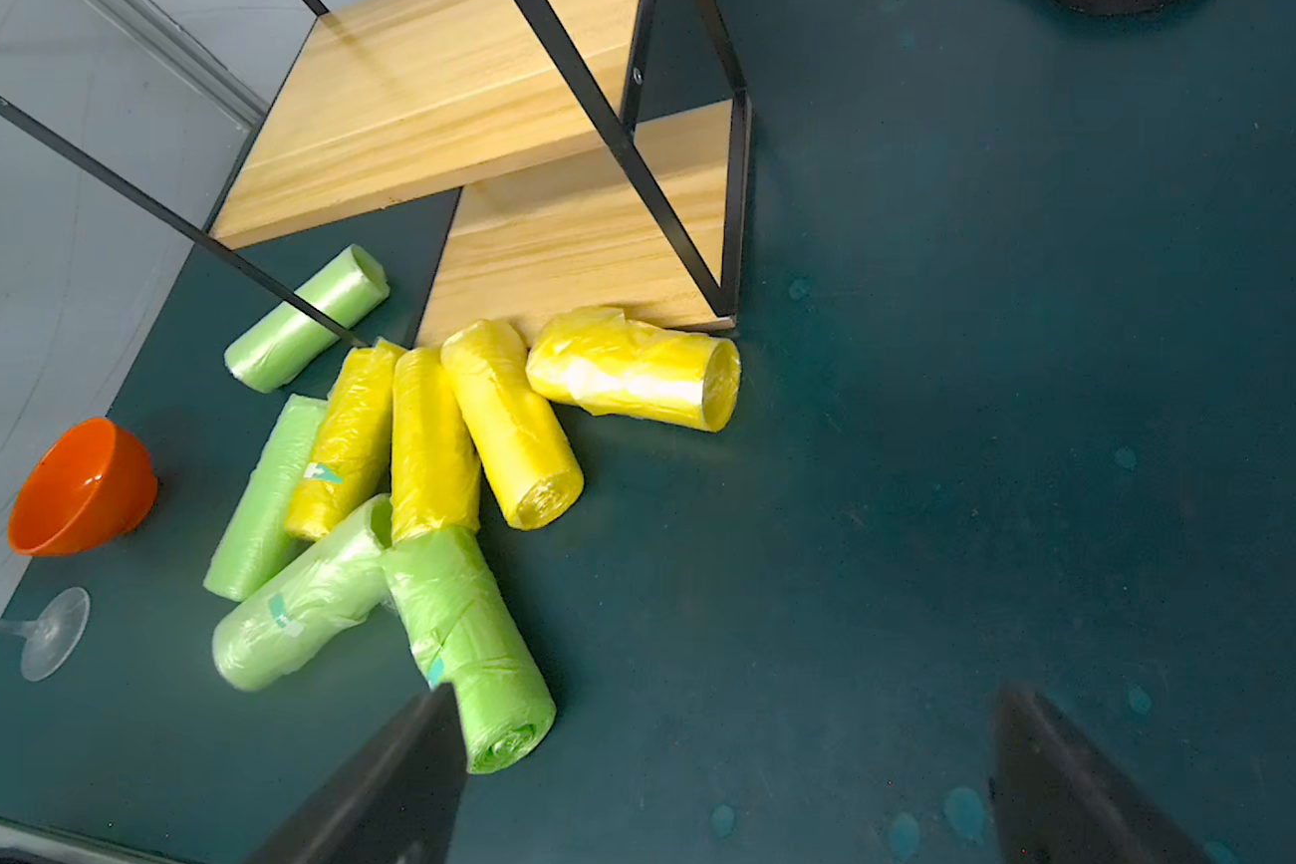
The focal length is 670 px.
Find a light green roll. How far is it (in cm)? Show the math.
Pixel: (469, 649)
Endpoints: (415, 537), (521, 757)
Span in the image = sqrt((521 - 415)^2 + (757 - 537)^2) = 244 px
Actual span ≈ 13.2 cm
Depth = focal length * actual span / span in the image = 670 * 13.2 / 244 = 36.2 cm
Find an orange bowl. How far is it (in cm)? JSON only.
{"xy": [85, 499], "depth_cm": 59.7}
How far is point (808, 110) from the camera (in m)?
0.514
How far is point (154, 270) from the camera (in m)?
0.784
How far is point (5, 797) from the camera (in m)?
0.505
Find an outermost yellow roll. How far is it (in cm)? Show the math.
Pixel: (523, 445)
Endpoints: (468, 327), (553, 518)
Span in the image = sqrt((553 - 468)^2 + (518 - 327)^2) = 209 px
Actual span ≈ 14.3 cm
Depth = focal length * actual span / span in the image = 670 * 14.3 / 209 = 45.8 cm
